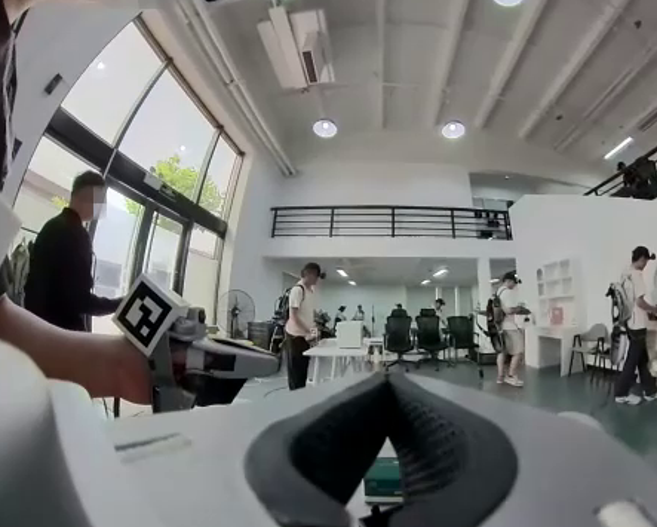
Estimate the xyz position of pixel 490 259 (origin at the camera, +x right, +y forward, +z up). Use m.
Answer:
(3.788, 4.376, 0.106)

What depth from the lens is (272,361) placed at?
26.5 centimetres

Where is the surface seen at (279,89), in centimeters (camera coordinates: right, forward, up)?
(-137.8, 469.3, 408.8)

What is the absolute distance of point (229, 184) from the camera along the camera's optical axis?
4.845m

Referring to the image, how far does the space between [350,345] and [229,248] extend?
11.160ft

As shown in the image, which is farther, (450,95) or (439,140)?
(439,140)

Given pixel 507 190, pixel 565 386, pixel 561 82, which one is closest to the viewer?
pixel 565 386

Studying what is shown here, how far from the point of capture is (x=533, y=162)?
14.837 feet

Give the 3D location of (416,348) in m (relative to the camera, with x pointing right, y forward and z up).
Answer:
(1.634, 3.940, -1.670)

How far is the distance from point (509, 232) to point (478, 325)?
3.002 metres

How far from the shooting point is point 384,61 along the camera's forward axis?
12.467ft

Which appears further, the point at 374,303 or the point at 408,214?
the point at 374,303

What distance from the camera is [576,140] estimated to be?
3580 mm

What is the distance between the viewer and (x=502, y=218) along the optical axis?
4881 millimetres

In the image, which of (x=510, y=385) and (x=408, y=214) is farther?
(x=408, y=214)

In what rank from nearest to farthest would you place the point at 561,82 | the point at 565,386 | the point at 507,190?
the point at 565,386 < the point at 561,82 < the point at 507,190

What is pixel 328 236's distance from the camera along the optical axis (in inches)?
212.99

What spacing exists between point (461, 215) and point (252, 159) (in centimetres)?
517.0

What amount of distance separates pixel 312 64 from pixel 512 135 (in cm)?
619.5

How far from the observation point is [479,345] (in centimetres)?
356.4

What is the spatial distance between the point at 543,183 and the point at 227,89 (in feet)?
28.432

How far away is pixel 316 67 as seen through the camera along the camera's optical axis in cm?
301.8

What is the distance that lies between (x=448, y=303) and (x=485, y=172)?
445.3cm
